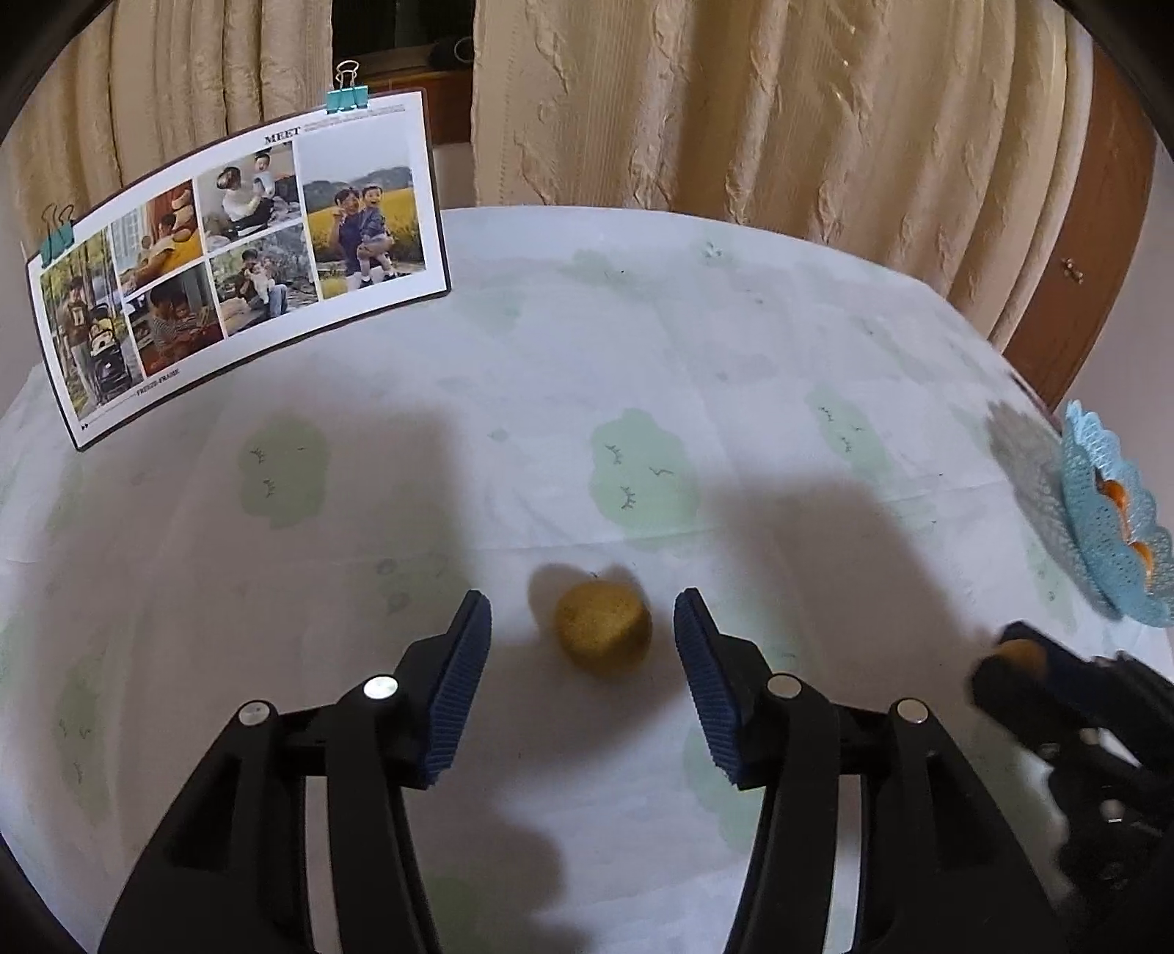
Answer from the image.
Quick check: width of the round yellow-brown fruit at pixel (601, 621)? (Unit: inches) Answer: 1.0 in
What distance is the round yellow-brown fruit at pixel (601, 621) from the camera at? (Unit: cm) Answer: 11.7 cm
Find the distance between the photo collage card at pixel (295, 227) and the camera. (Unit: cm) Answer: 19.0 cm
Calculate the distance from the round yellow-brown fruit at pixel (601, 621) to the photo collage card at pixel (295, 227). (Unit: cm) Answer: 26.3 cm
